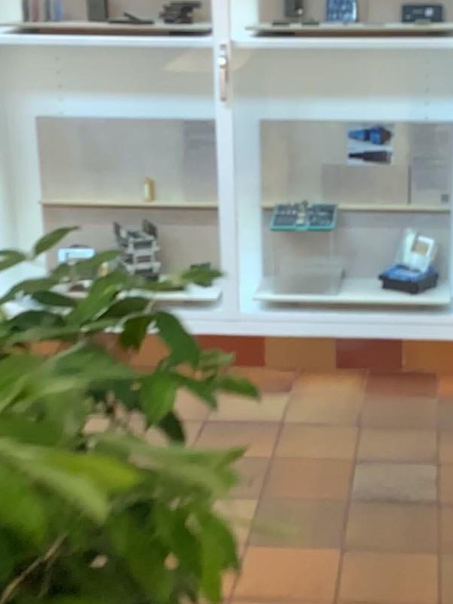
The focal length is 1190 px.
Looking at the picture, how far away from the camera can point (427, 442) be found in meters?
3.59

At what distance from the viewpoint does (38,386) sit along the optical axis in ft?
3.56

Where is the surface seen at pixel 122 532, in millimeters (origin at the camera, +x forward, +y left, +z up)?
(1085, 93, -208)

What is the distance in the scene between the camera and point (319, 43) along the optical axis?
3984 mm

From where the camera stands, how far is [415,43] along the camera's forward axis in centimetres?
395

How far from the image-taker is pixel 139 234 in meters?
4.54

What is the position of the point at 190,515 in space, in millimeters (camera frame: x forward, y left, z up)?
(1150, 34, -206)

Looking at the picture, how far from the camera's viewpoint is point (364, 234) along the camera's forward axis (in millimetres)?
4368

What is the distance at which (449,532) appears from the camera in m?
3.05

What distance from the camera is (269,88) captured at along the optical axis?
14.1ft

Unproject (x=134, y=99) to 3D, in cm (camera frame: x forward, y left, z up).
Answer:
(440, 34, 74)

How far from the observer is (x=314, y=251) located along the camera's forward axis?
4421 mm
